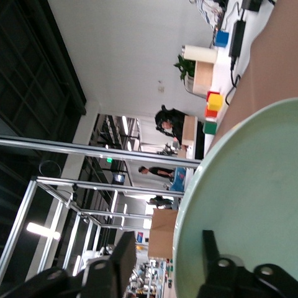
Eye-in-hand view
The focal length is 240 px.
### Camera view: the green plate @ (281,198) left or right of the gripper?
right

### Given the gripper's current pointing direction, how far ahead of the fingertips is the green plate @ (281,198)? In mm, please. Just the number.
22

